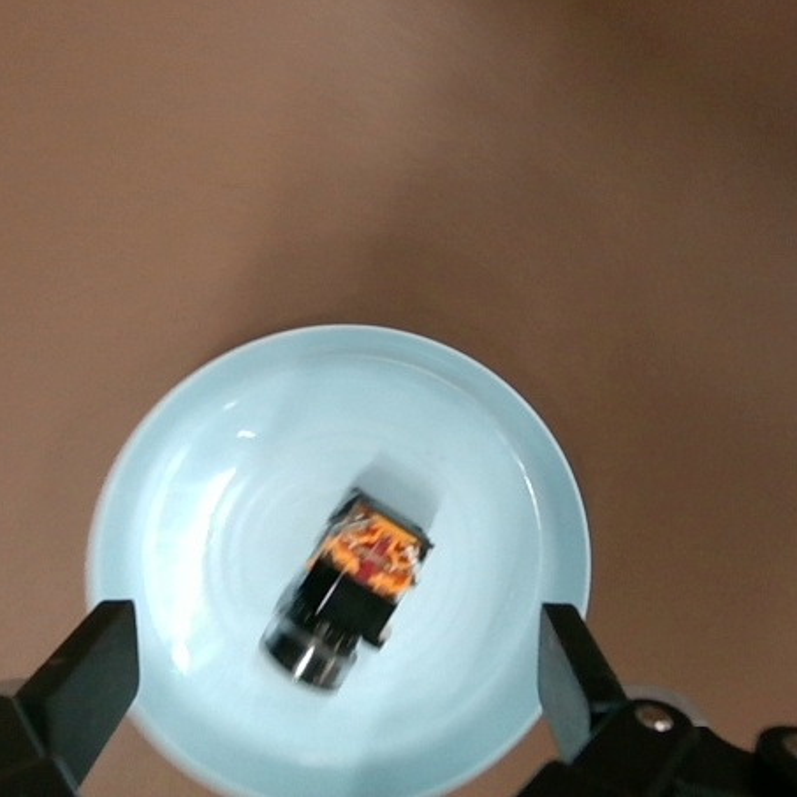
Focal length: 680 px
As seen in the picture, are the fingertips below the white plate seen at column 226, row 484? yes
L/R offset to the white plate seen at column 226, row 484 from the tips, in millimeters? 48 left
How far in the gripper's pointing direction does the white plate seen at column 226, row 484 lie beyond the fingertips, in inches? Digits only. 3.6
